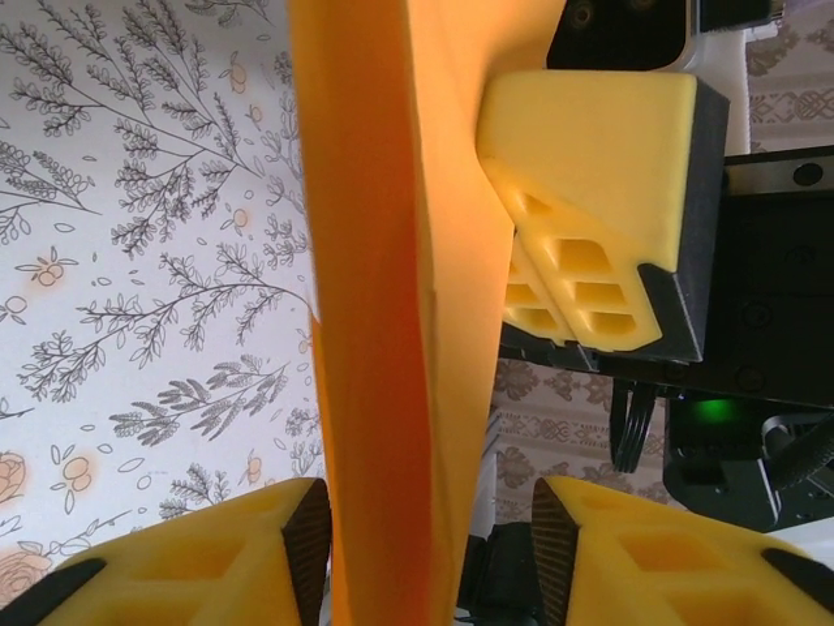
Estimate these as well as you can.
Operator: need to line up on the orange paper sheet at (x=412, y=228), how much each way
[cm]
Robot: left 0.3 / up 5.2
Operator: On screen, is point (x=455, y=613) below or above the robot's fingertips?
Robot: below
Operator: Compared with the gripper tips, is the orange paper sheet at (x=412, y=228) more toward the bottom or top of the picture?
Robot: top
